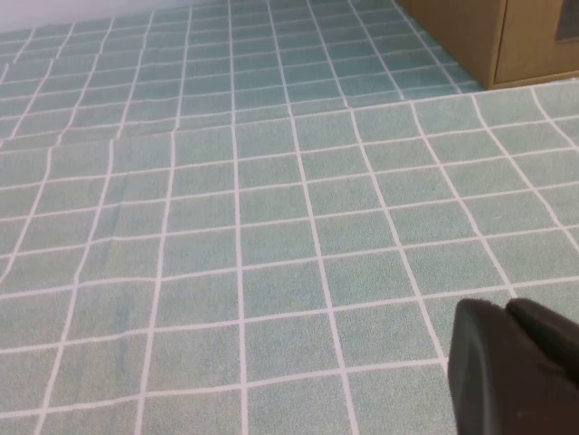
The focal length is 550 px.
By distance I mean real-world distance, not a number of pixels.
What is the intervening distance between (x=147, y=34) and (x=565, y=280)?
507 millimetres

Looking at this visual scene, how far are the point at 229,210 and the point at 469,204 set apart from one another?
5.98 inches

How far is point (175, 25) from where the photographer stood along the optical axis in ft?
2.08

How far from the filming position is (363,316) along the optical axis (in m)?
0.28

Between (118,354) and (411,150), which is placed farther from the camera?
(411,150)

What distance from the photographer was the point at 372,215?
34.2 centimetres

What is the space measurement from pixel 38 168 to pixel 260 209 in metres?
0.19

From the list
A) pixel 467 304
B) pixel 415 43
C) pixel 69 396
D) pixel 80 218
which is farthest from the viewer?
pixel 415 43

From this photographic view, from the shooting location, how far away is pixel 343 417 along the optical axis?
0.794 ft

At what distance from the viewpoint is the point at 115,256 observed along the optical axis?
0.34 m

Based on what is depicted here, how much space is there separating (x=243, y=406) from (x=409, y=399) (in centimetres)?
7.4

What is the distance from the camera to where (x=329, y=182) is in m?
0.37

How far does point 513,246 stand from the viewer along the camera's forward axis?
12.22 inches

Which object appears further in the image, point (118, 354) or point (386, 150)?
point (386, 150)

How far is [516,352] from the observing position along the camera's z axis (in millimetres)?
89

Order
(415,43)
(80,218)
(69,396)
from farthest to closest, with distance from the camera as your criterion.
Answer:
1. (415,43)
2. (80,218)
3. (69,396)

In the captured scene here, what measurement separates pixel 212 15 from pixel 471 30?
31.6cm

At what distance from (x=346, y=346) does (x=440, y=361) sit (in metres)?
0.04

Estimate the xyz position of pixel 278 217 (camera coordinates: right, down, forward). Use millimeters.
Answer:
(-3, -5, 350)

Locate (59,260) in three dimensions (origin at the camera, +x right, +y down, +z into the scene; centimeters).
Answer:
(-13.8, 2.2, 33.9)

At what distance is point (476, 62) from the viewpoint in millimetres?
460

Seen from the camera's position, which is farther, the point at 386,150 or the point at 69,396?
the point at 386,150

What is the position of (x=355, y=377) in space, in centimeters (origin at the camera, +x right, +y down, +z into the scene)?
(3.3, 7.1, 25.6)
